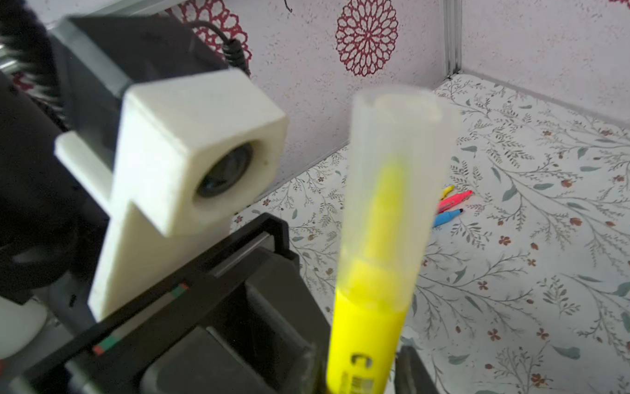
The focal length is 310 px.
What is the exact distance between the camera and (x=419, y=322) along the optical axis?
0.40m

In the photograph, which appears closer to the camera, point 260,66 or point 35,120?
point 35,120

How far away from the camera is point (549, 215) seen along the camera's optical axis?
0.43 m

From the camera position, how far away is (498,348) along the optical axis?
1.146 feet

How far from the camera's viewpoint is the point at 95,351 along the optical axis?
0.10m

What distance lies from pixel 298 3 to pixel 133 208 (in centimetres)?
62.3

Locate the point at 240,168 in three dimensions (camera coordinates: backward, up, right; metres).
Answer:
(-0.083, 0.007, -0.018)

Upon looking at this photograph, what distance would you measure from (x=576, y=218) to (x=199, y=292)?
1.694ft

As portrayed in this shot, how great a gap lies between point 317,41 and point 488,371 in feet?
2.02

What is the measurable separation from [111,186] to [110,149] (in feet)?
0.03

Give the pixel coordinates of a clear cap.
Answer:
(403,142)

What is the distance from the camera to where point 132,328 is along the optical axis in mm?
109

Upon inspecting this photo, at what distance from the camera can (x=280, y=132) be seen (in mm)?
83

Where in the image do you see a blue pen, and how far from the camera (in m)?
[444,219], 0.483 m

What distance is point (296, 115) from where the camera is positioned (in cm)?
71.6

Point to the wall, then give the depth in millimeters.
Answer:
[302, 84], 685 millimeters

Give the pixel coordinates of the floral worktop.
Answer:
(614, 301)

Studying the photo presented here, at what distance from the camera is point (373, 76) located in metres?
0.75

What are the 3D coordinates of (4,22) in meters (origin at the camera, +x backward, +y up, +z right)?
(-0.083, 0.039, -0.071)

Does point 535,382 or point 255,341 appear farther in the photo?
point 535,382

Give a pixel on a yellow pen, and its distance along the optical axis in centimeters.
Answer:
[366,349], 6.6 centimeters

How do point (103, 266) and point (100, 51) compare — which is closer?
point (100, 51)
